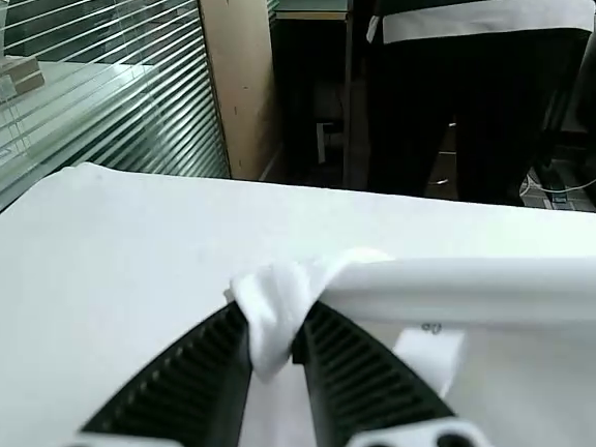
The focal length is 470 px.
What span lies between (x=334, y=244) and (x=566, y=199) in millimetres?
1801

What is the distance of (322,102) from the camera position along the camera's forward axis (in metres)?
2.25

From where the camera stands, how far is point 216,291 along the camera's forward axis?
49.8cm

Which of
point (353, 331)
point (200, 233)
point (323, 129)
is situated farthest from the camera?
point (323, 129)

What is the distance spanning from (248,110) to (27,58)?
1013 millimetres

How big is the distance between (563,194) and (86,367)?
2072 millimetres

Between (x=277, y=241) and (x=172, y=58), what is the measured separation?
2.542 feet

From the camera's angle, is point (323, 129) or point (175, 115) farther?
point (323, 129)

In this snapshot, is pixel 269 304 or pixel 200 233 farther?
pixel 200 233

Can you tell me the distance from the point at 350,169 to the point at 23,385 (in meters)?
1.75

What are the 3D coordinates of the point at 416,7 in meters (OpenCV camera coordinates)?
(0.250, -0.455, 0.985)

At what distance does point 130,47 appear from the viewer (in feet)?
3.23

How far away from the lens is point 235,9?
148.5 centimetres

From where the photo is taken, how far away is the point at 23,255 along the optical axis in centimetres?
56.2

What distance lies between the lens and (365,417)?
0.08 meters

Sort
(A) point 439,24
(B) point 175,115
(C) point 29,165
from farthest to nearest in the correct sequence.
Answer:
(B) point 175,115 > (A) point 439,24 > (C) point 29,165

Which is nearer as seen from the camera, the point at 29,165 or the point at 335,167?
the point at 29,165

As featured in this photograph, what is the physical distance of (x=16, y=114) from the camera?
71.7cm

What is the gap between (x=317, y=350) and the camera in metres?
0.11

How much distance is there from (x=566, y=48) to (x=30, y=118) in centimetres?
105.6

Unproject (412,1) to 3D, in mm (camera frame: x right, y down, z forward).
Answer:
(241, -467, 984)

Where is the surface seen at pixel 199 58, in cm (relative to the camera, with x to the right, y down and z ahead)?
(-27.1, -45.2, 128.7)

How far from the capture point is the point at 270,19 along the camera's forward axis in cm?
187.4
